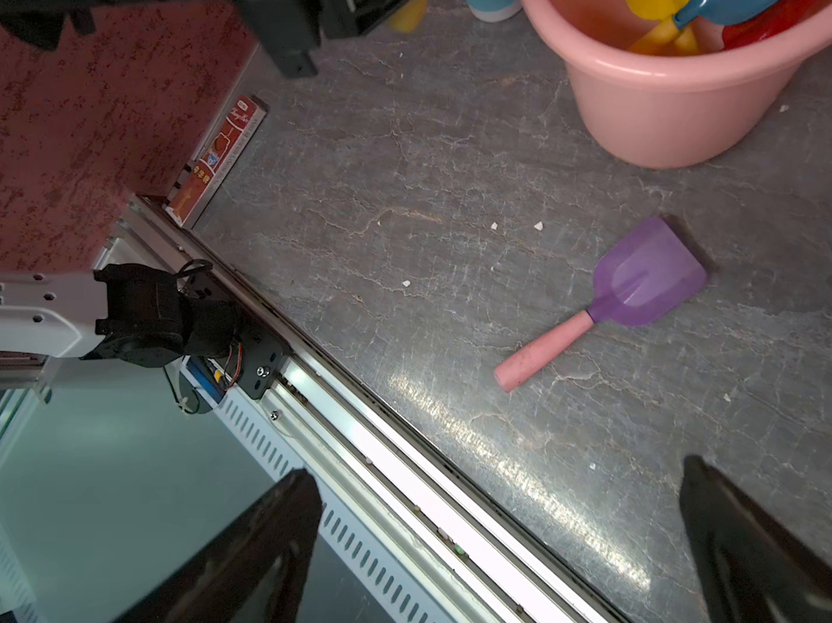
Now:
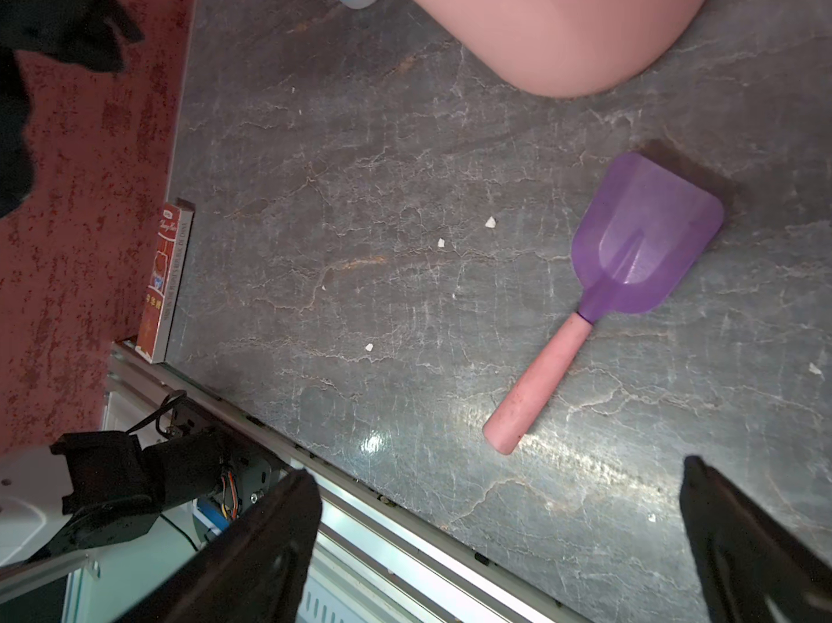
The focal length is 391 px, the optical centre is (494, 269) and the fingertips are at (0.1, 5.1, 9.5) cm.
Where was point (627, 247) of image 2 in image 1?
[634, 279]
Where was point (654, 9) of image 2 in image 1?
[708, 139]
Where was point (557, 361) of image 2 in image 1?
[563, 339]
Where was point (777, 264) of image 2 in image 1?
[725, 325]
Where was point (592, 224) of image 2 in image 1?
[615, 255]
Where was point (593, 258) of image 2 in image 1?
[608, 278]
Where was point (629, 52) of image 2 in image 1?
[681, 155]
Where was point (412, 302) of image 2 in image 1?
[455, 261]
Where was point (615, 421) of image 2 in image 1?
[588, 394]
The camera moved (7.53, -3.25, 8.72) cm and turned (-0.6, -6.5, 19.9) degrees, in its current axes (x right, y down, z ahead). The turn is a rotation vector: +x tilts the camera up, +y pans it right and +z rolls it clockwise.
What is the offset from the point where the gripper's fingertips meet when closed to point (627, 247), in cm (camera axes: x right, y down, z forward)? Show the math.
In image 1: (634, 279)
Lens distortion: small
Corrected for the turn = (634, 279) rotated by (0.6, 6.5, -19.9) degrees = (680, 217)
Shift in x = 680 - 627 = 53 px
Pixels from centre = 680 - 494 = 186 px
Depth = (focal length × move right - pixels from centre × move ahead) / shift = (391 × 7.53 - 186 × 8.72) / 53 = (2944.23 - 1621.92) / 53 = 1322.31 / 53 = 24.9 cm
Right of the camera = (x - centre x) × depth / focal length = (627 - 494) × 24.9 / 391 = 8.5 cm
Down from the camera = (y - centre y) × depth / focal length = (247 - 269) × 24.9 / 391 = -1.4 cm
From the fingertips = (right, down, depth) - fingertips = (8.5, -1.4, 24.9) - (0.1, 5.1, 9.5) = (8.4, -6.5, 15.4) cm
Would the fingertips close on that exact spot? no
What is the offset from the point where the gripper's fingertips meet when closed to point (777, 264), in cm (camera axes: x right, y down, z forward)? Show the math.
In image 1: (725, 325)
Lens distortion: small, but non-square pixels can throw off triangulation
Estimated depth ≈ 22.4 cm
Right of the camera = (x - centre x) × depth / focal length = (777 - 494) × 22.4 / 391 = 16.2 cm
Down from the camera = (y - centre y) × depth / focal length = (264 - 269) × 22.4 / 391 = -0.3 cm
From the fingertips = (right, down, depth) - fingertips = (16.2, -0.3, 22.4) - (0.1, 5.1, 9.5) = (16.1, -5.4, 12.9) cm
Would the fingertips close on that exact spot? no
